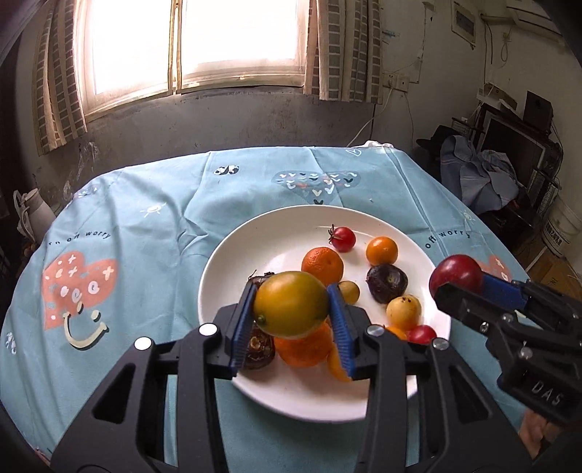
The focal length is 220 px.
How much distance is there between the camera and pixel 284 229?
0.926ft

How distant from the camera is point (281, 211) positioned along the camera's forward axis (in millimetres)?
289

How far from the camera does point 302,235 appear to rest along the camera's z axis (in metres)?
0.284

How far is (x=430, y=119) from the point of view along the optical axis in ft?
3.302

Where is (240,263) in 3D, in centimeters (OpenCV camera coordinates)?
(-5.5, 3.6, 24.1)

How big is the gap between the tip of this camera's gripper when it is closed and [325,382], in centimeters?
10.1

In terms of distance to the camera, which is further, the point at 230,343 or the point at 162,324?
the point at 162,324

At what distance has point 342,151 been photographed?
528 mm

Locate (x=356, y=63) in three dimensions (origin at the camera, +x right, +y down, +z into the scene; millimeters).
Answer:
(254, -645, 657)

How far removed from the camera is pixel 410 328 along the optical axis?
0.173m

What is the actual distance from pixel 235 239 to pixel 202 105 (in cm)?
82.1

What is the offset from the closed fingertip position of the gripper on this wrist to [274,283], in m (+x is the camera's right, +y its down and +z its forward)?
(-0.008, -0.009, -0.023)

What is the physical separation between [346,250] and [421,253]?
0.318 feet

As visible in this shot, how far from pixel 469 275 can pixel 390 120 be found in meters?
1.156

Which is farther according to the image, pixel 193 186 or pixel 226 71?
pixel 226 71

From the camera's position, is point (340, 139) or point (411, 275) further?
point (340, 139)

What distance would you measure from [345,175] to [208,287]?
323 mm

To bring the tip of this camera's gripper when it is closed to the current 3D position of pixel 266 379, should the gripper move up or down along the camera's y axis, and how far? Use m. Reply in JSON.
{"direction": "down", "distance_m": 0.086}

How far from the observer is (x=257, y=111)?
870 millimetres

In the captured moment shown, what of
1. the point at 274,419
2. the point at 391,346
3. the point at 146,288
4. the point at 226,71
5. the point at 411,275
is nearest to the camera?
the point at 391,346

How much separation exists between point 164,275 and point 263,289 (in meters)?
0.182

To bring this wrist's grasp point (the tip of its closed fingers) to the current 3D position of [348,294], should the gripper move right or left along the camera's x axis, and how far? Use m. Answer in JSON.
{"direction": "right", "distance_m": 0.056}

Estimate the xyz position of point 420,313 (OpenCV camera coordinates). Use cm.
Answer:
(12.6, 8.0, 18.0)

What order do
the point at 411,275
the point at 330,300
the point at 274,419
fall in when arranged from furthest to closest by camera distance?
the point at 411,275 → the point at 274,419 → the point at 330,300

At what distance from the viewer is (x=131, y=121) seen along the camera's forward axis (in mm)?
715

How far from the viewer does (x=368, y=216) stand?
29.3 centimetres

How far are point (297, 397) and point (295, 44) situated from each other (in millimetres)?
1098
